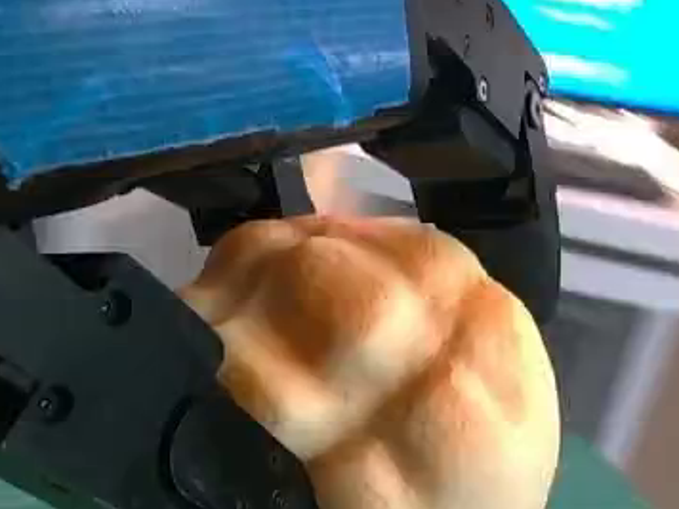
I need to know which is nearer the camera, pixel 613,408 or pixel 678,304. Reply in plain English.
That's pixel 678,304.
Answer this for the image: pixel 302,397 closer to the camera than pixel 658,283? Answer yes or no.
Yes
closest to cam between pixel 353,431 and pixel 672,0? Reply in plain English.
Pixel 353,431.
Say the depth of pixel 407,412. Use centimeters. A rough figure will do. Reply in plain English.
Its depth is about 11cm.
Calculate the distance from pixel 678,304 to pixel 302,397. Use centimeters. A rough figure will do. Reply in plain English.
About 108cm, straight-line.
